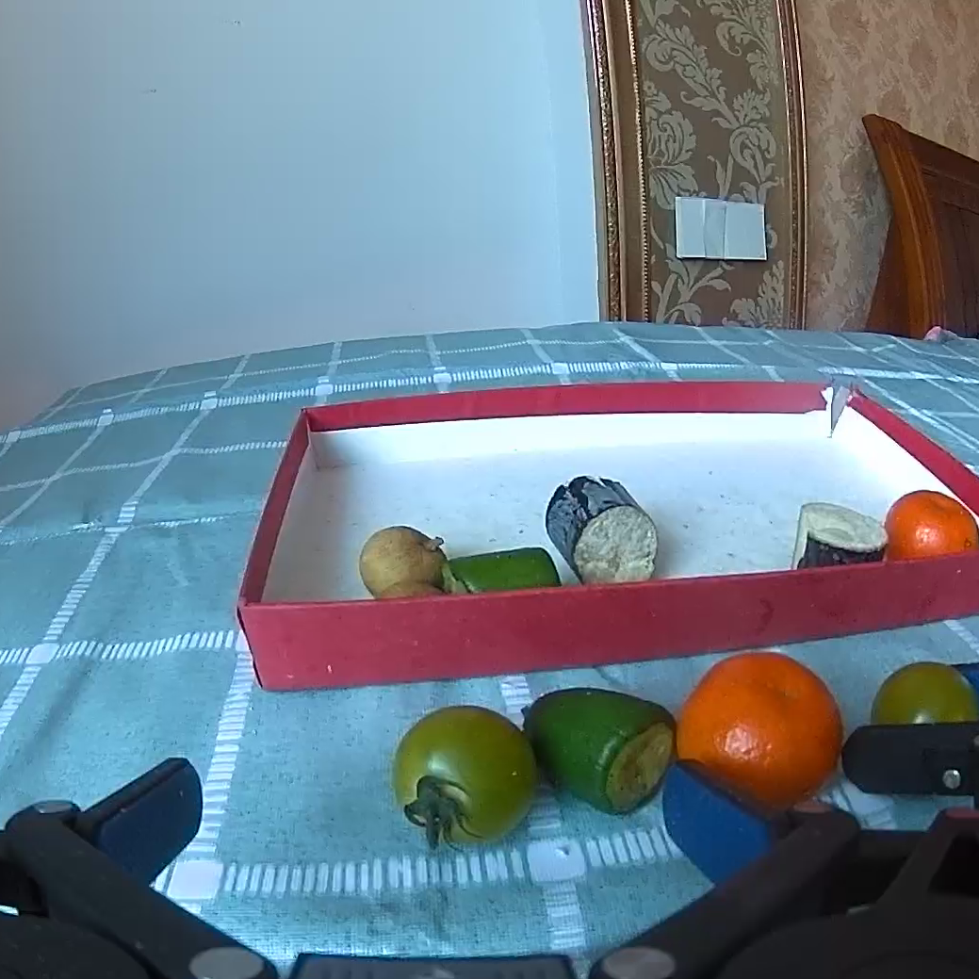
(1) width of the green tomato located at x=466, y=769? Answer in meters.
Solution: 0.034 meters
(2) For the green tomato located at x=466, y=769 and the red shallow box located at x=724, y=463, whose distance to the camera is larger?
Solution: The red shallow box
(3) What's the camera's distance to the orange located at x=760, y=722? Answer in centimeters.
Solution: 15.3 centimeters
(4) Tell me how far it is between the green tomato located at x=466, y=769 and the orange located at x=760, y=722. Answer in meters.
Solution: 0.071 meters
